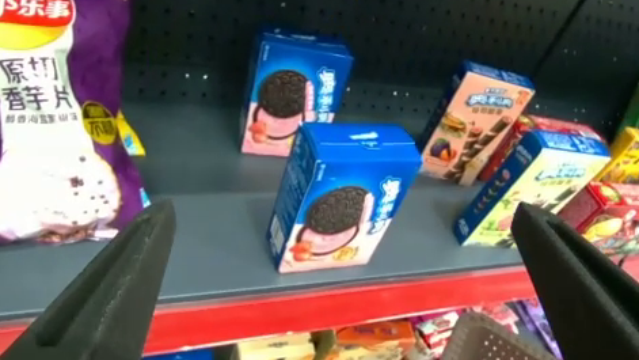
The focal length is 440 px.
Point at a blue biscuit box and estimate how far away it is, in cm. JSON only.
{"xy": [354, 160], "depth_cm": 34.0}
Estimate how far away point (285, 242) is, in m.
0.40
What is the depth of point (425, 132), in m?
0.58
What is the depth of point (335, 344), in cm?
69.9
